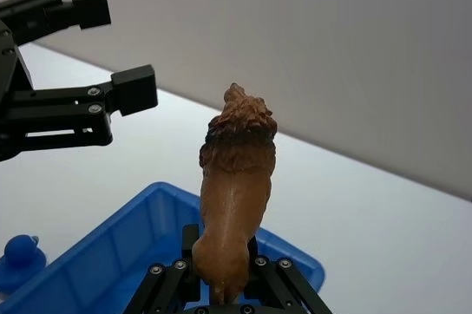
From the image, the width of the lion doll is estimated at 1.2 inches.
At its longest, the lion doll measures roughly 3.6 inches.
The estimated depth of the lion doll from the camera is 5.8 inches.
